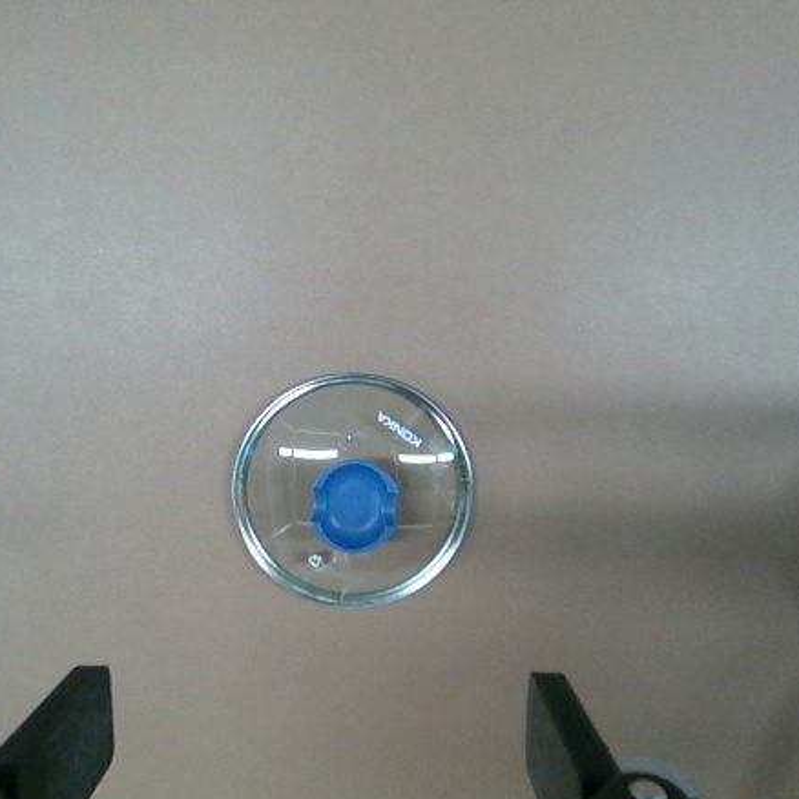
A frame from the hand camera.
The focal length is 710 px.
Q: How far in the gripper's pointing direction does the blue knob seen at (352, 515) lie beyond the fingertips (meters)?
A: 0.295 meters from the fingertips.
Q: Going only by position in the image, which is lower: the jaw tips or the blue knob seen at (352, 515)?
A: In the image, the jaw tips appear lower than the blue knob seen at (352, 515).
